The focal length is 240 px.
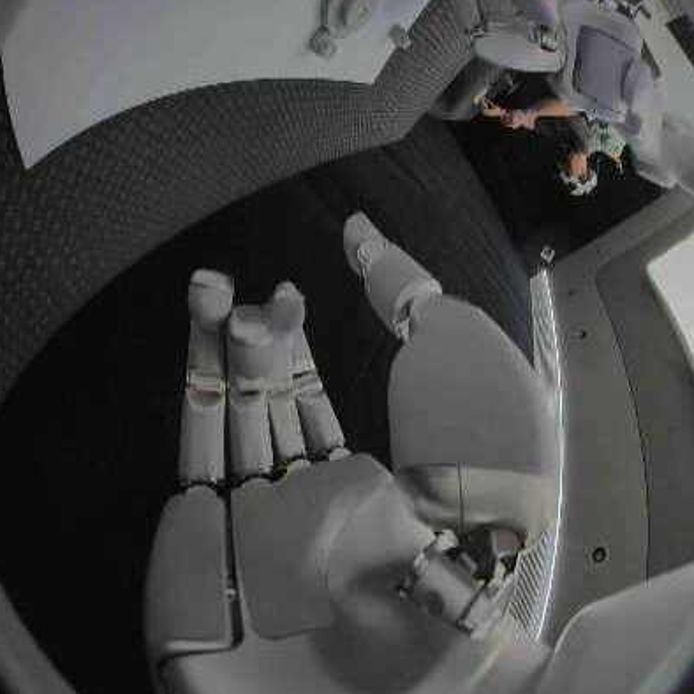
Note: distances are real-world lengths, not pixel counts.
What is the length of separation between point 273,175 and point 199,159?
5.92 inches

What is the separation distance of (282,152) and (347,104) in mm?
121

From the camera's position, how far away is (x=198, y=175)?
18.2cm

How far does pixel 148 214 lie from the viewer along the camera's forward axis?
0.160m

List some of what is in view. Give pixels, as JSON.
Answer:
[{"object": "board", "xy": [199, 6]}]

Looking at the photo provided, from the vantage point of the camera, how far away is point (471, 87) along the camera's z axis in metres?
0.891

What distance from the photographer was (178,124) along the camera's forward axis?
12.0 cm

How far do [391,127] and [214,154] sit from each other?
1.675ft

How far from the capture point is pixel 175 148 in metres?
0.135

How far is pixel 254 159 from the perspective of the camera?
23.6 cm

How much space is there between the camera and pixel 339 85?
0.227 meters

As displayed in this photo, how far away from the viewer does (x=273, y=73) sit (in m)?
0.146

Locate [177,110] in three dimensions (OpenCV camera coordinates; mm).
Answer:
(-126, -133, 110)

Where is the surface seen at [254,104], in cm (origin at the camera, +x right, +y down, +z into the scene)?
(-8.9, -18.0, 16.6)

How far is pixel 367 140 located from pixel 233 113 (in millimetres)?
403
